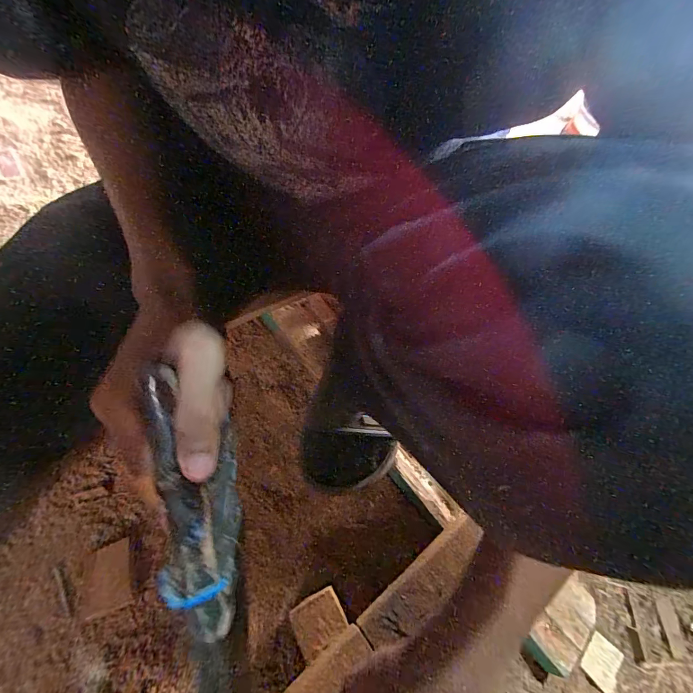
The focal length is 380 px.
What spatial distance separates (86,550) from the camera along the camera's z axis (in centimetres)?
41.6

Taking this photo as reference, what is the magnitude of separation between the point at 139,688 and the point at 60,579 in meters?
0.14

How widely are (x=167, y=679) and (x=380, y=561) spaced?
22.8 centimetres

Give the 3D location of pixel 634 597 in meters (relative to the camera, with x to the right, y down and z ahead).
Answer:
(0.324, 0.282, 0.436)

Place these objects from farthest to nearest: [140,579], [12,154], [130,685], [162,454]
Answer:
[12,154] → [140,579] → [130,685] → [162,454]

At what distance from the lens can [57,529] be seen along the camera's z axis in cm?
41.8

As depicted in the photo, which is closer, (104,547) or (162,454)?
(162,454)

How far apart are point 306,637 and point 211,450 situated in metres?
0.29

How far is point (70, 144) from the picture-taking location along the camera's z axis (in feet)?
2.50

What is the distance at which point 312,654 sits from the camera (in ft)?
1.18

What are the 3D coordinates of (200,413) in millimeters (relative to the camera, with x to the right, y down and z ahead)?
(-73, 33, 188)

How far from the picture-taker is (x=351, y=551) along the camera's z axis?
17.21 inches

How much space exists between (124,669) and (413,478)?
1.094 feet

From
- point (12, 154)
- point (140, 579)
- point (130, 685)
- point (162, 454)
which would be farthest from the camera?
point (12, 154)

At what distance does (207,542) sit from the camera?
19.5 cm

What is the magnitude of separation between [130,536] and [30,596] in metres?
0.10

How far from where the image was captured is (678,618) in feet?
1.42

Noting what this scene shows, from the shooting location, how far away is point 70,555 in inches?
16.22

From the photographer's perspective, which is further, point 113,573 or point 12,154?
point 12,154

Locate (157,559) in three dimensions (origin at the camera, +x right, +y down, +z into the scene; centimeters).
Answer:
(-20.6, 23.1, 41.9)

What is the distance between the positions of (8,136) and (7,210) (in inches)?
8.19

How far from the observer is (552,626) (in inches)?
16.11

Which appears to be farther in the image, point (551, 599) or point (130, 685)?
point (551, 599)
